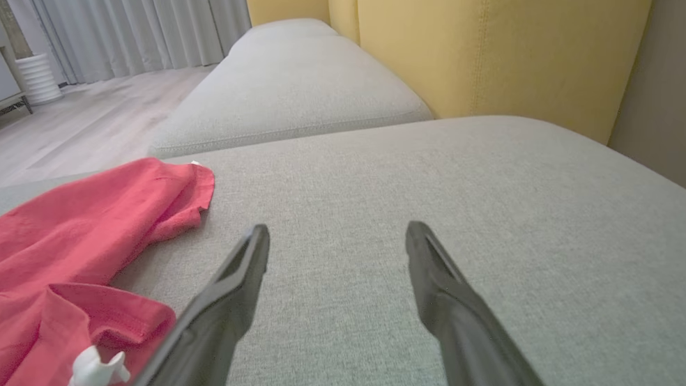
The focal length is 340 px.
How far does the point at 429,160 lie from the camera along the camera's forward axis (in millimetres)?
354

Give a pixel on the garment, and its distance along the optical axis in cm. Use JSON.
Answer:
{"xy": [26, 256], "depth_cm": 21.6}

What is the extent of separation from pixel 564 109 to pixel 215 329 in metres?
0.69

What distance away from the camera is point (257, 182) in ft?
1.10

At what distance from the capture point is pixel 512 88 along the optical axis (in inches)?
22.78

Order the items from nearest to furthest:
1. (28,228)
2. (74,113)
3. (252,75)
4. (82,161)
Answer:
(28,228) < (252,75) < (82,161) < (74,113)

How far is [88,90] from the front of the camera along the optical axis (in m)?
2.99

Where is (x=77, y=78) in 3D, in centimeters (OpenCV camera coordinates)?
(-271.6, -117.8, 341.0)

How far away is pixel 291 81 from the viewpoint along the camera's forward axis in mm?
765

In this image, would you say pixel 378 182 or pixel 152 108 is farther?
pixel 152 108

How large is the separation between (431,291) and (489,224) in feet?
0.65

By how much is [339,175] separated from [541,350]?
0.22 meters

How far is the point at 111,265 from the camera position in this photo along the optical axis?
0.21 metres

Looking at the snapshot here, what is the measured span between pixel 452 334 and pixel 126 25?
13.729 feet

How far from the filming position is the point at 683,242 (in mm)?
235

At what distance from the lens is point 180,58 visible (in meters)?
3.47

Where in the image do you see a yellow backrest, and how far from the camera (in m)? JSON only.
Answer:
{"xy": [500, 19], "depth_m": 0.533}

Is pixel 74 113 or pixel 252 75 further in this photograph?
pixel 74 113

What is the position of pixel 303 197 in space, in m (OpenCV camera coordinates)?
(-0.035, 0.004, 0.305)
